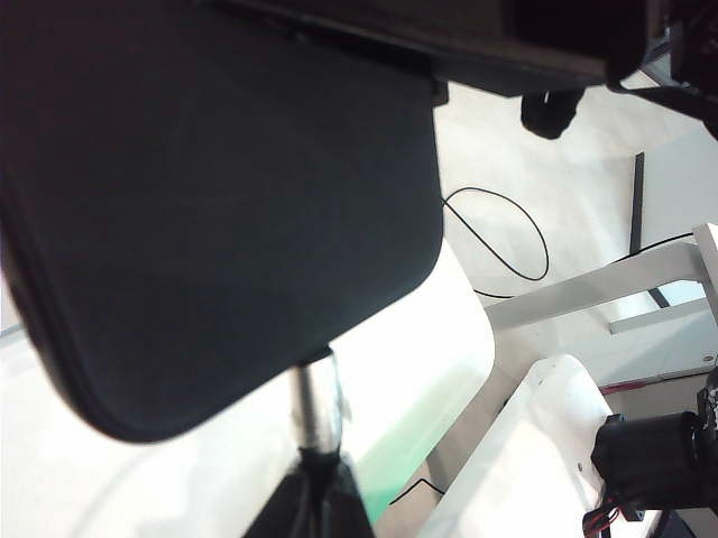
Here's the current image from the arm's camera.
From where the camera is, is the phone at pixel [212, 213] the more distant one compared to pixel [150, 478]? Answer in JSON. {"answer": false}
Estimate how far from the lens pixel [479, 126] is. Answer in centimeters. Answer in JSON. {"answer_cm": 207.5}
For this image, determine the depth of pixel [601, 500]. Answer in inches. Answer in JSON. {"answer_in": 14.2}
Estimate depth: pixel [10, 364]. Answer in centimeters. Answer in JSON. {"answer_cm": 21.6}
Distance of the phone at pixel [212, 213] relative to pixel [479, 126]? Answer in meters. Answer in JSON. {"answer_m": 2.136}
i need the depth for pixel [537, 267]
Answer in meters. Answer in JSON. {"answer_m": 2.010}
